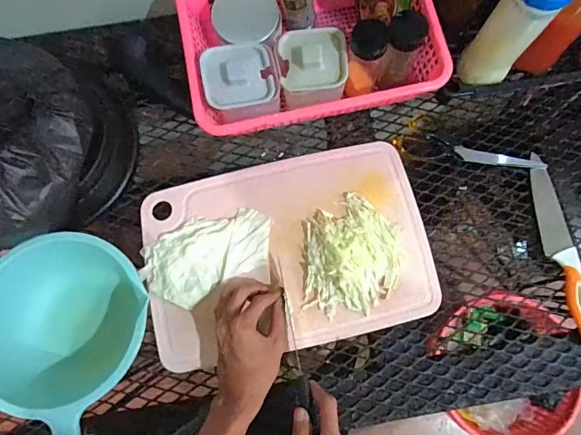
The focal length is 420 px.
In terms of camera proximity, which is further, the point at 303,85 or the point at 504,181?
the point at 504,181

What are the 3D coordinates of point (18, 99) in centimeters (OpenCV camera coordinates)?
(-27.7, -12.1, 42.8)

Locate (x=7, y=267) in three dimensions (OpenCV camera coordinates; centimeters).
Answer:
(-31.3, 5.6, 46.3)

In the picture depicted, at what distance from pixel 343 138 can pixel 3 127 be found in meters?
0.396

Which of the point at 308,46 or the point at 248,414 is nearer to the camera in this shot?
the point at 248,414

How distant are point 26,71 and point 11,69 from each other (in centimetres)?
1.7

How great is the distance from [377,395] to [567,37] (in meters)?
0.499

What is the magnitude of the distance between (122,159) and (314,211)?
26.2cm

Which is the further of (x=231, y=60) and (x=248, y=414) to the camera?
(x=231, y=60)

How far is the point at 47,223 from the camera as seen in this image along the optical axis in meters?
0.466

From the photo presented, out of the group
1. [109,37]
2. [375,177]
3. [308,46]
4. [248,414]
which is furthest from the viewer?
[109,37]

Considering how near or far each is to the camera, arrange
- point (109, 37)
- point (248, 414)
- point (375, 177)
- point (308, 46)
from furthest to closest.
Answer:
point (109, 37), point (375, 177), point (308, 46), point (248, 414)

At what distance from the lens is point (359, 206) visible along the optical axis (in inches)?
20.96

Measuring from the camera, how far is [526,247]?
1.743ft

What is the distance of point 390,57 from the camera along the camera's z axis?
537mm

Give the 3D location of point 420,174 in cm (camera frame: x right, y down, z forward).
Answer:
(17.3, -5.8, 55.5)

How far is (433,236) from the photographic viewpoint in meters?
0.537

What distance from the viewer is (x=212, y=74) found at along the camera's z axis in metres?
0.497

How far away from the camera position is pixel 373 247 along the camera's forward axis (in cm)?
51.2

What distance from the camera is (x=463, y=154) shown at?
1.832 ft

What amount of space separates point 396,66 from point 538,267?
31.3cm

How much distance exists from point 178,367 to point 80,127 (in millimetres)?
301

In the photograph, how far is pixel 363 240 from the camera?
51.3 cm
